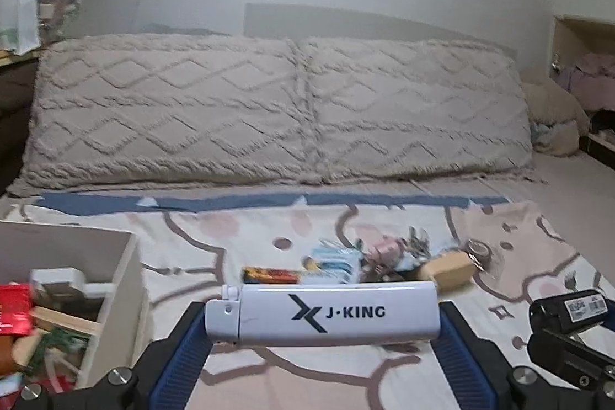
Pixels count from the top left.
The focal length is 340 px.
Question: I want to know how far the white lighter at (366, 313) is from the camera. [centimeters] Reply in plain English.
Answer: In camera coordinates, the white lighter at (366, 313) has a depth of 10.3 cm.

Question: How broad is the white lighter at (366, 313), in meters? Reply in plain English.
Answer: For the white lighter at (366, 313), the width is 0.019 m.

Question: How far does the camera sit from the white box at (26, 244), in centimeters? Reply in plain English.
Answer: The white box at (26, 244) sits 25.0 cm from the camera.

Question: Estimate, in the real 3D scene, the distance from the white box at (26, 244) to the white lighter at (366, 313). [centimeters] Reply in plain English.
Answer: The actual distance between the white box at (26, 244) and the white lighter at (366, 313) is close to 34.5 cm.

